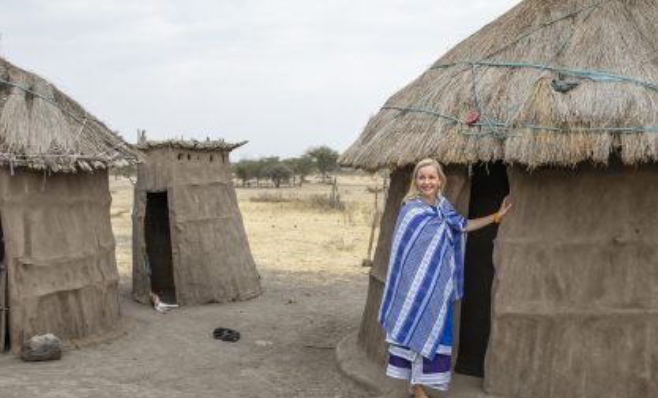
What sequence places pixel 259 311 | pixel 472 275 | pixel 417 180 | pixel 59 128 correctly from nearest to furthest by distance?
pixel 417 180
pixel 472 275
pixel 59 128
pixel 259 311

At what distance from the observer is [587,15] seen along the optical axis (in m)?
6.86

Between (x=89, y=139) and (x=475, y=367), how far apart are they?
16.3ft

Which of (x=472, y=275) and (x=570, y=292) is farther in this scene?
(x=472, y=275)

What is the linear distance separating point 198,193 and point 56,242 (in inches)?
120

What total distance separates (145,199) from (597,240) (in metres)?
7.32

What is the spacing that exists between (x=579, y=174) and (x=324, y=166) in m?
43.3

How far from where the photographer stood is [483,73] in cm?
671

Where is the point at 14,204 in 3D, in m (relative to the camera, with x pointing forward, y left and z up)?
(8.20, 3.22, -0.05)

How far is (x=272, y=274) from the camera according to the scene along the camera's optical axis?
14.1m

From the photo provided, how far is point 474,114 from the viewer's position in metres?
6.30

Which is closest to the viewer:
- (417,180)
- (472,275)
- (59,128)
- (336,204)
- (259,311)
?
(417,180)

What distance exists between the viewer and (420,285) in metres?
5.84

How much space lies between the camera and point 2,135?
8160 mm

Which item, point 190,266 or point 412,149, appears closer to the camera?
point 412,149

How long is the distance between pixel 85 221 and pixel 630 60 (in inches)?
235

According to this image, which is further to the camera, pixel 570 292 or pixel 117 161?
pixel 117 161

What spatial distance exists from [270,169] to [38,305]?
37.3 metres

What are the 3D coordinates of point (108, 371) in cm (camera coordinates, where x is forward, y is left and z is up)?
(763, 211, -165)

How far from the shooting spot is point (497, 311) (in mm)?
5963

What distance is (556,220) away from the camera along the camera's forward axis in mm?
5987

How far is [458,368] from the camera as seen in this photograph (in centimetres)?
691

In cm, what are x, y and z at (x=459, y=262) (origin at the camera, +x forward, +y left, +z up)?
(613, -102, -50)
